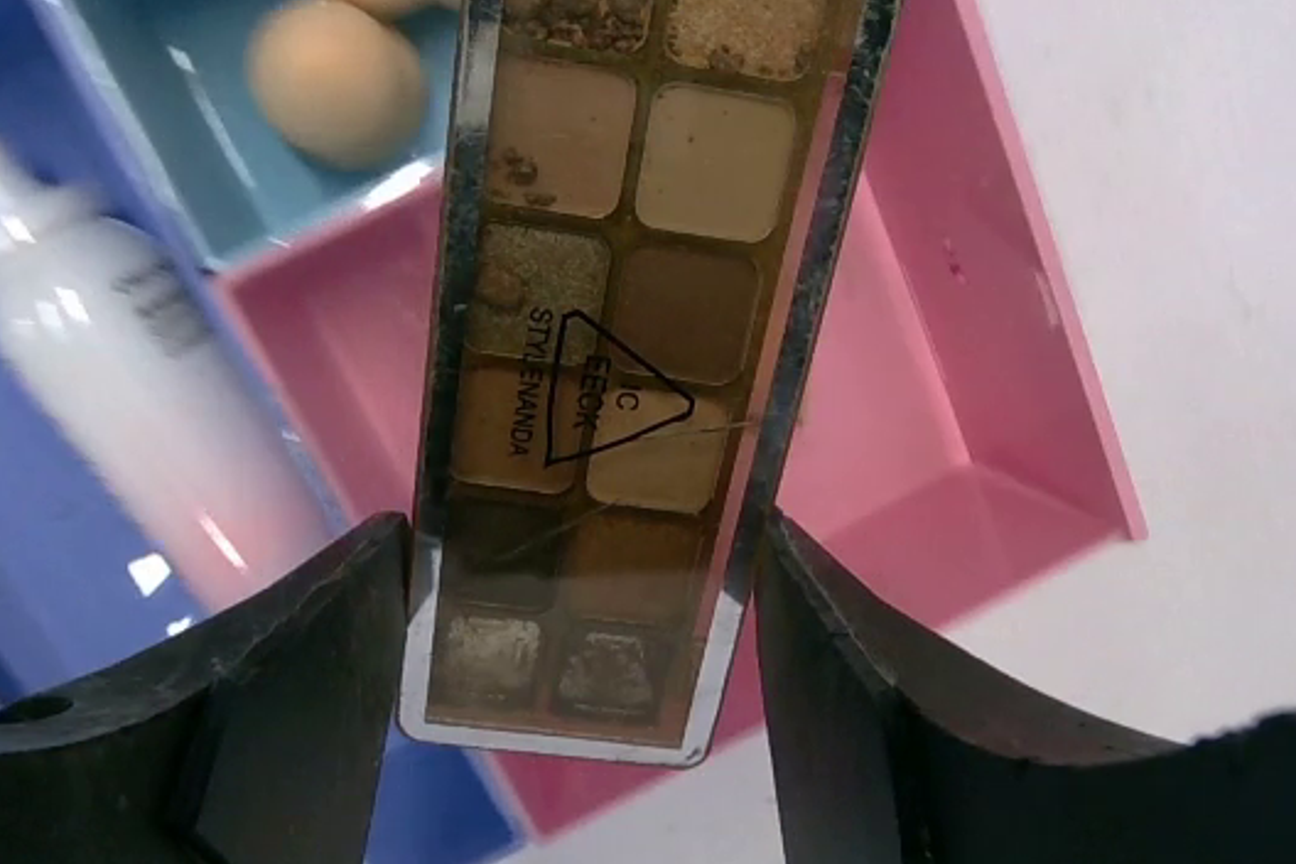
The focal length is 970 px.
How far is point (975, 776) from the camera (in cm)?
5.6
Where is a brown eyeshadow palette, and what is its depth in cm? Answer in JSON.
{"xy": [681, 23], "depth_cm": 10.8}
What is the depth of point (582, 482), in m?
0.133
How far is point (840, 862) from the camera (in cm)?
9.0
